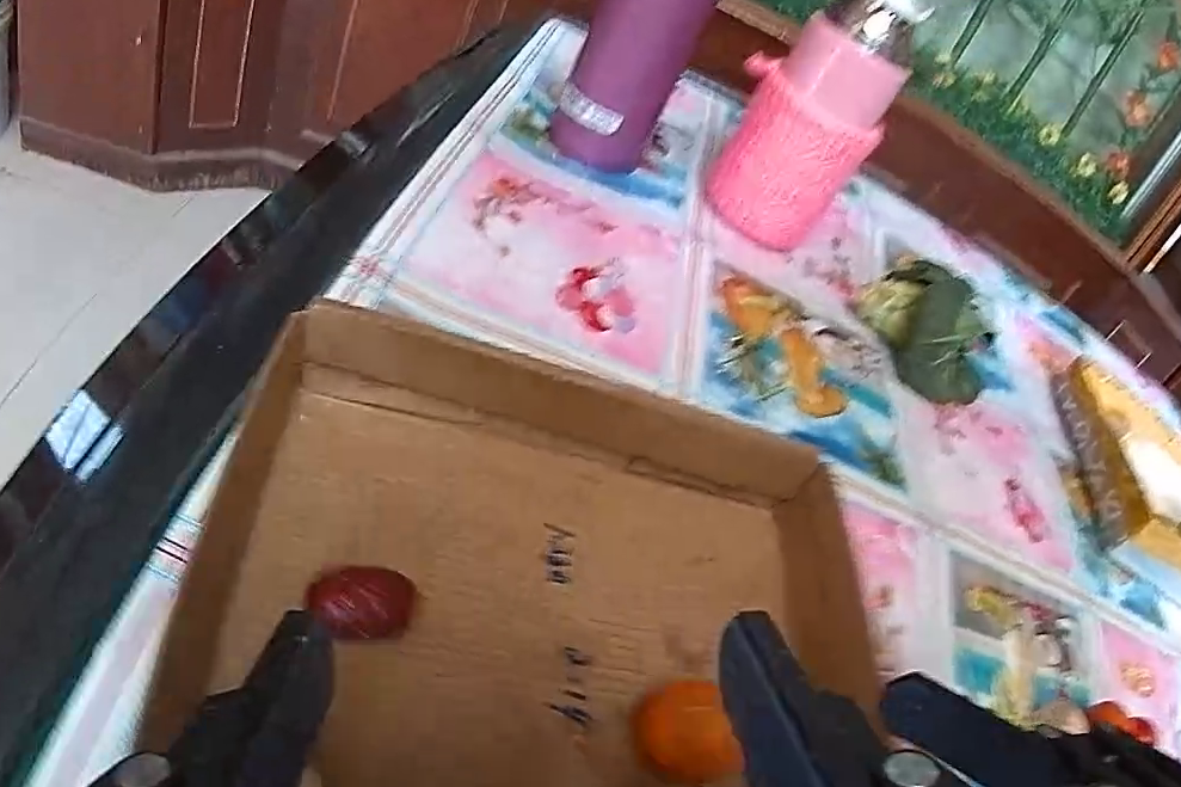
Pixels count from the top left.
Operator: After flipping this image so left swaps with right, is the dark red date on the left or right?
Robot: right
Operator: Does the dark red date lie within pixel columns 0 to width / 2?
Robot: yes
